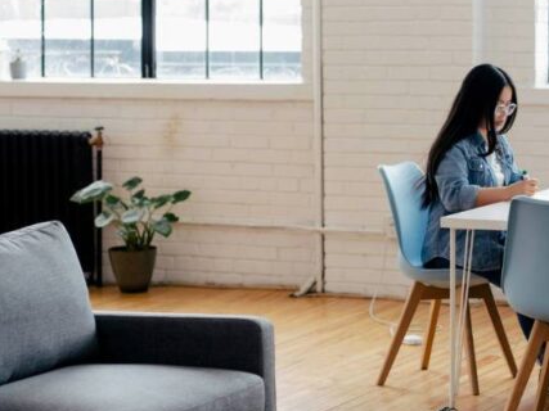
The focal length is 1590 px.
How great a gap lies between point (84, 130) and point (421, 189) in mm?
3190

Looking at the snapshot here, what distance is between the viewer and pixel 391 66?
8091 mm

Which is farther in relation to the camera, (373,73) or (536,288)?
(373,73)

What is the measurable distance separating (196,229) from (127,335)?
4185mm

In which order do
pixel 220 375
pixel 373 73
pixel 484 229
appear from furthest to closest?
pixel 373 73 → pixel 484 229 → pixel 220 375

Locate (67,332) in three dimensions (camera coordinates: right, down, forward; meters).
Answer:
(-0.59, 0.36, 4.61)

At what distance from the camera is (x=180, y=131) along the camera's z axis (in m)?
8.79

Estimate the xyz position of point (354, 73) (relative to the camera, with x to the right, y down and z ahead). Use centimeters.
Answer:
(41, -68, 818)

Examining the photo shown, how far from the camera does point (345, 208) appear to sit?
8.35 m

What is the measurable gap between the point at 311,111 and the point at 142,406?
447 centimetres

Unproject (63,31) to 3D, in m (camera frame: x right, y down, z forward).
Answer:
(-1.22, -1.01, 9.33)

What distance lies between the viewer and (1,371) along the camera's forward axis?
434 cm

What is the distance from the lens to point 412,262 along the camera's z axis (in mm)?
6133

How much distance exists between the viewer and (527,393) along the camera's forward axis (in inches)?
239

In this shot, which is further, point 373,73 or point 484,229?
point 373,73

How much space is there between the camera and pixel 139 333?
466 centimetres

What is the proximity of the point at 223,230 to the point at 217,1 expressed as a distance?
128 cm

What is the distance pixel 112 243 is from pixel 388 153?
5.82 feet

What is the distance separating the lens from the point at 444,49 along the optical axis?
7972mm

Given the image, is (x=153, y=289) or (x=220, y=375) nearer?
(x=220, y=375)

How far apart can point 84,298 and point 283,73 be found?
13.6 ft

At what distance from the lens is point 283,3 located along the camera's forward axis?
8712 millimetres

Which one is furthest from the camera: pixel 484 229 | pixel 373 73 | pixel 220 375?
pixel 373 73
